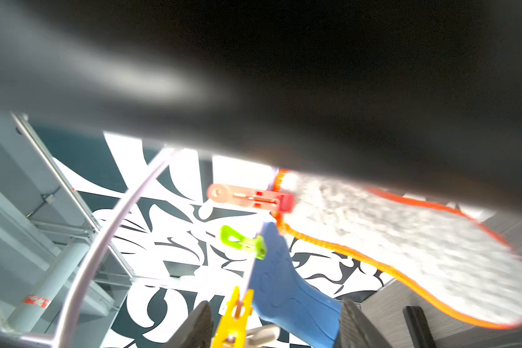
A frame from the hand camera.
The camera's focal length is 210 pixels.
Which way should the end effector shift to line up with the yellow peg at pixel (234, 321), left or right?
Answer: left
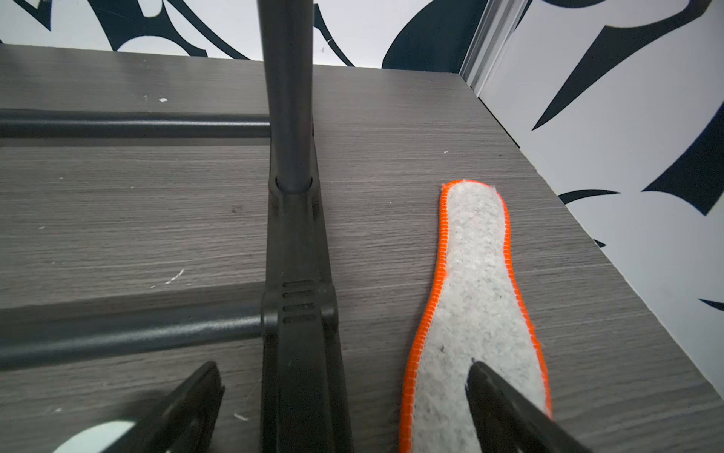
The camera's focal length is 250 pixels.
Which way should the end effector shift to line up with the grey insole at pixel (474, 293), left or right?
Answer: right
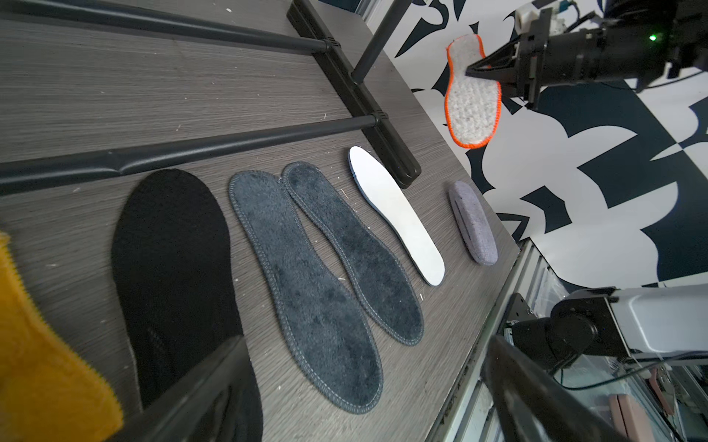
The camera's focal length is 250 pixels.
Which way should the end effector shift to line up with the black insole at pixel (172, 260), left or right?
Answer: left
